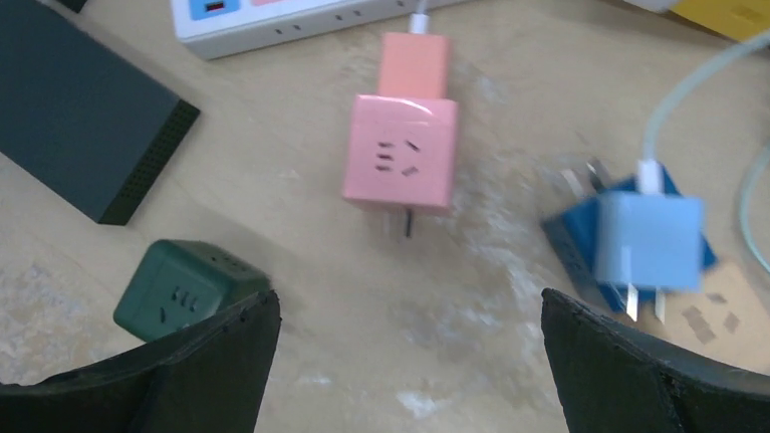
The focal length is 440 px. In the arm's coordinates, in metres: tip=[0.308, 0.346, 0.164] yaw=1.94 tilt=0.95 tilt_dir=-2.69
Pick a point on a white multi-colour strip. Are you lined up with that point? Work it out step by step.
White multi-colour strip: at (237, 15)
Spot straight below the gripper: (437, 295)
Error right in the image ≈ -0.125 m
Error up in the image ≈ 0.180 m
Image right, in the arm's axes = (cos(yaw), sin(yaw)) = (cos(1.94), sin(1.94)) = (-0.361, 0.933)
Image up, in the arm's axes = (-sin(yaw), cos(yaw)) = (-0.933, -0.361)
Move = error right · image right + error up · image up = -0.125 · (-0.361, 0.933) + 0.180 · (-0.933, -0.361) = (-0.123, -0.182) m
Target = tip + move = (0.308, 0.346) + (-0.123, -0.182) = (0.185, 0.164) m
Distance to move = √((-0.123)² + (-0.182)²) = 0.220 m
Lined up (within 0.02 m)? 0.220 ≥ 0.02, so no
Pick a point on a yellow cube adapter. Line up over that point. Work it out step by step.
Yellow cube adapter: at (740, 7)
Spot straight below the gripper: (437, 295)
Error right in the image ≈ 0.171 m
Error up in the image ≈ 0.158 m
Image right, in the arm's axes = (cos(yaw), sin(yaw)) = (cos(1.94), sin(1.94)) = (-0.361, 0.933)
Image up, in the arm's axes = (-sin(yaw), cos(yaw)) = (-0.933, -0.361)
Move = error right · image right + error up · image up = 0.171 · (-0.361, 0.933) + 0.158 · (-0.933, -0.361) = (-0.209, 0.103) m
Target = tip + move = (0.308, 0.346) + (-0.209, 0.103) = (0.099, 0.449) m
Distance to move = √((-0.209)² + 0.103²) = 0.233 m
Lined up to begin with (within 0.02 m)? 0.233 ≥ 0.02, so no
